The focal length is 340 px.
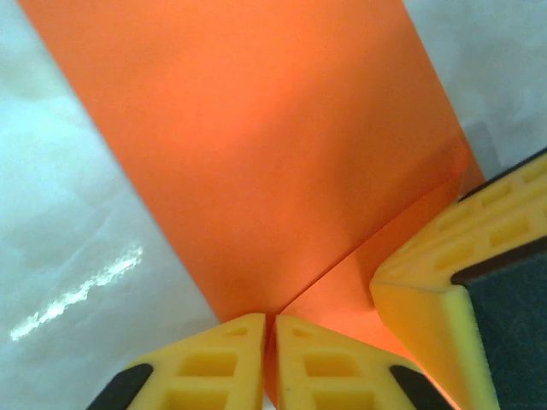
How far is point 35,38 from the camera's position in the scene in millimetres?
79

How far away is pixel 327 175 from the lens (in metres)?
0.098

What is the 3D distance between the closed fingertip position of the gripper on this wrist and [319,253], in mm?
26

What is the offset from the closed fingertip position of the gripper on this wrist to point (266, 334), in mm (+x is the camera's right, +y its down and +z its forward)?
(-1, 2, 1)

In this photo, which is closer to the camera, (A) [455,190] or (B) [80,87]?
(B) [80,87]

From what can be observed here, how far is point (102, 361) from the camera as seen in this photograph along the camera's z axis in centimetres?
8.6

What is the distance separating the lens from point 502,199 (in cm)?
8.2

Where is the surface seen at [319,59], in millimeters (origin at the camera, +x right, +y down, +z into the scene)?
(15, -43, 96)

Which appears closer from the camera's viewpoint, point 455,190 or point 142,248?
point 142,248

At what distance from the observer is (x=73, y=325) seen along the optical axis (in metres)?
0.084

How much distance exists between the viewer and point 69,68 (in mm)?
81

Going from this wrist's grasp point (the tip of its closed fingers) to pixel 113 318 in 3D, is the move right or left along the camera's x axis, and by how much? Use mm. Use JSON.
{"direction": "left", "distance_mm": 41}

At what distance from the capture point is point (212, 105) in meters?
0.090

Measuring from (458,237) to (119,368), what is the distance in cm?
9.1

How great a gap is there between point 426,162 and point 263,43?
6.1 cm

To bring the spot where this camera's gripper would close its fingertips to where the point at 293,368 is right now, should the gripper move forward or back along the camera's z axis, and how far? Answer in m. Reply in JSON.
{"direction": "back", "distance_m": 0.031}

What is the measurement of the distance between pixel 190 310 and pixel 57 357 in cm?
3.4

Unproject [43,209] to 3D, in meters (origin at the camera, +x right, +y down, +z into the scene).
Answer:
(-0.055, 0.000, 0.081)

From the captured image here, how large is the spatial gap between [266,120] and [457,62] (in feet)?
0.218

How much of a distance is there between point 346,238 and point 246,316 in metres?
0.037

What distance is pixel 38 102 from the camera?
8.0 centimetres

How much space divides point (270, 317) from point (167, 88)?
6.8 cm

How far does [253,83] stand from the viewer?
0.092 m

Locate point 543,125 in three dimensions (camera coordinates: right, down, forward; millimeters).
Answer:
(95, -29, 115)
